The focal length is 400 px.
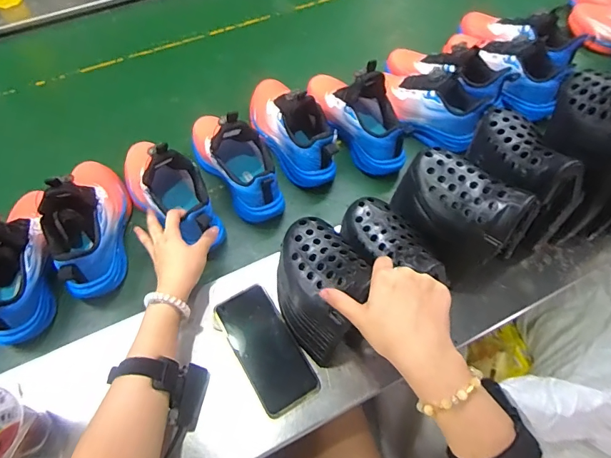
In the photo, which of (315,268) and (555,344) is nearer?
(315,268)

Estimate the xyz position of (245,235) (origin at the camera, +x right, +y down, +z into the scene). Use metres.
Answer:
(-0.101, 0.011, 0.666)

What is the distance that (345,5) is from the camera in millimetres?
1028

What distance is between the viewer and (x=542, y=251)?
24.94 inches

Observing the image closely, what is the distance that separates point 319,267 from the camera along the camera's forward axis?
1.535 feet

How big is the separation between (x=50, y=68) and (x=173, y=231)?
74.5cm

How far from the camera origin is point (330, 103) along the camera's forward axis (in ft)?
2.39

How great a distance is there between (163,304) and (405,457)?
0.56 meters

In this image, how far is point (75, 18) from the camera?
3.170 feet

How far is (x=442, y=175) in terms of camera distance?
523 millimetres

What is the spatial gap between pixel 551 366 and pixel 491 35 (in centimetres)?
66.3

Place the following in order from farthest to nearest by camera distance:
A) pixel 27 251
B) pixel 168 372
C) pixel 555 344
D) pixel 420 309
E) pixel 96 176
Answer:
pixel 555 344 > pixel 96 176 > pixel 27 251 > pixel 168 372 > pixel 420 309

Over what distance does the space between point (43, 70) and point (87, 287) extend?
71.9cm

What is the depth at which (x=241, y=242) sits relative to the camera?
659mm

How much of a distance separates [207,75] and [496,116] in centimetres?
60.1

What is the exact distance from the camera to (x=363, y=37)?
3.389 feet

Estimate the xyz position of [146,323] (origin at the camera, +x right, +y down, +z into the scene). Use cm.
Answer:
(-18.9, 11.3, 47.3)

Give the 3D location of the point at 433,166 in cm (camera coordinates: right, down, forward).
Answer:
(16.5, -8.1, 53.1)

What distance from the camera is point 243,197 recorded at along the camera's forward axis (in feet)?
2.05

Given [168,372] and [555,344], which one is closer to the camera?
[168,372]

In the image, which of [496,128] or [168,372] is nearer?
[168,372]

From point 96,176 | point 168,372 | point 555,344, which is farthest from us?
point 555,344

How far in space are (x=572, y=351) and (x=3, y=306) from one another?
0.86 m
